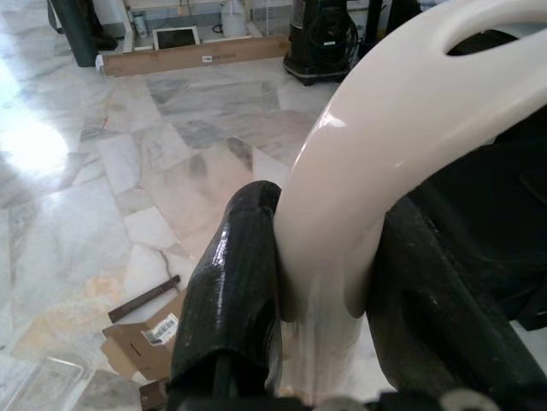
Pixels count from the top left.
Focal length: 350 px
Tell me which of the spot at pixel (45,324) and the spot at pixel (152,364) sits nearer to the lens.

spot at pixel (152,364)

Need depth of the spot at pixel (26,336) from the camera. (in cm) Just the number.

81.4

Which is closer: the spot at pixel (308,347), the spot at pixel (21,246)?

spot at pixel (308,347)

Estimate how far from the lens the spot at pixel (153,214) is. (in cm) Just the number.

108.6

